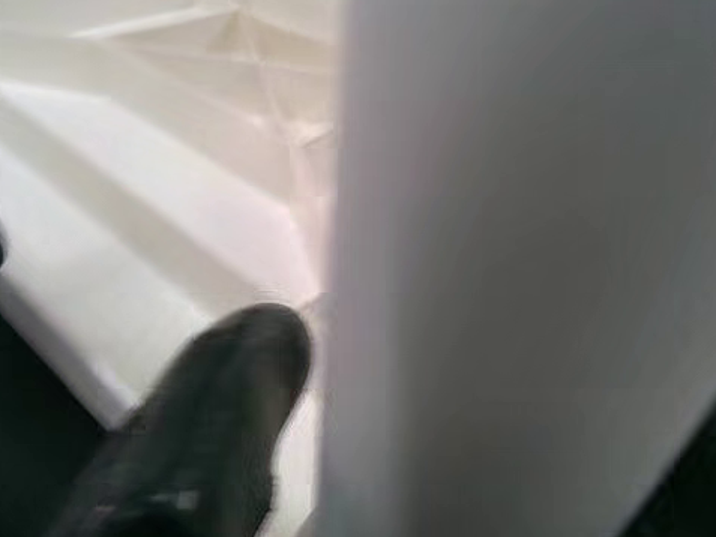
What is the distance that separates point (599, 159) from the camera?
0.041 metres

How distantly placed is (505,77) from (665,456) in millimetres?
38

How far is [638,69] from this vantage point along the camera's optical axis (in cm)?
3.8

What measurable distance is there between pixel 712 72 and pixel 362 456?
44mm

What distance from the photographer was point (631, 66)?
1.50 inches

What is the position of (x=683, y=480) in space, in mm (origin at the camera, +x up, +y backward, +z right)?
(-21, -58, 32)

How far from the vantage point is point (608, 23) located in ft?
0.124

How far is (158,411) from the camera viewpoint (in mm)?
62

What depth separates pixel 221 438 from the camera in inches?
2.57

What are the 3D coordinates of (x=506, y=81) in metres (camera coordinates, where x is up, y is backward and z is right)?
(0.013, -0.042, 0.010)

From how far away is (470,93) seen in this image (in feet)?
0.146

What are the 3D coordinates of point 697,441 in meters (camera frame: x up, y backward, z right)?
(-0.017, -0.056, 0.032)

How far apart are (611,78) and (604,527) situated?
4.2cm

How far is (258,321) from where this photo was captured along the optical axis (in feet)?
0.276

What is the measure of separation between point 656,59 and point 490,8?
0.039 feet

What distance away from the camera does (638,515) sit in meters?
0.059
